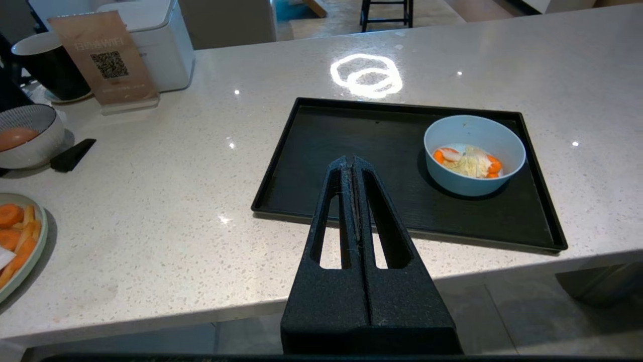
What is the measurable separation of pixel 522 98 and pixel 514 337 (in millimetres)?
842

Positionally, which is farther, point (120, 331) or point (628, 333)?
point (628, 333)

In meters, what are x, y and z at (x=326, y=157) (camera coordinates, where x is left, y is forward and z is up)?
(-0.005, 0.455, 0.038)

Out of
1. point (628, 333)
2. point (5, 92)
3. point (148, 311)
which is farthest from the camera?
point (628, 333)

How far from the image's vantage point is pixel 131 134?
0.507m

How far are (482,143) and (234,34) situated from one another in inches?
72.90

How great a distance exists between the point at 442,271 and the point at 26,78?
76.8 centimetres

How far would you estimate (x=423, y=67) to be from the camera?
61.2 centimetres

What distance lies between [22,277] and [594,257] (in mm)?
605

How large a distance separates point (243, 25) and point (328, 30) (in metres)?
0.887

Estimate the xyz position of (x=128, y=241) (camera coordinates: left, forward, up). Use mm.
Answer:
(226, 375, -67)

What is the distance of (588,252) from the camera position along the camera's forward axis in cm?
34.7

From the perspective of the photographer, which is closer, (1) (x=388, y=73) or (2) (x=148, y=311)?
(2) (x=148, y=311)

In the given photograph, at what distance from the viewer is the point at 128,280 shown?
34.2cm

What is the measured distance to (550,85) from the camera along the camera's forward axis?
55.8 centimetres

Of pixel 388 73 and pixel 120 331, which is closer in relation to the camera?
pixel 120 331

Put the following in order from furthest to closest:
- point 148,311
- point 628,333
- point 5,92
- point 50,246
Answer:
point 628,333 > point 5,92 > point 50,246 > point 148,311

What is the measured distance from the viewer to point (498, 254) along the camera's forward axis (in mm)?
351

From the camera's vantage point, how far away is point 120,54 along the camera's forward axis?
496mm

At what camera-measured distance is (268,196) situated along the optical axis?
0.410m

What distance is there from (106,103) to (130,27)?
13.5cm

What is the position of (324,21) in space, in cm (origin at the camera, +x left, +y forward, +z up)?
(-1.7, 266.1, 133.8)

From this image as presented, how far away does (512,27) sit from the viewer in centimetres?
70.8
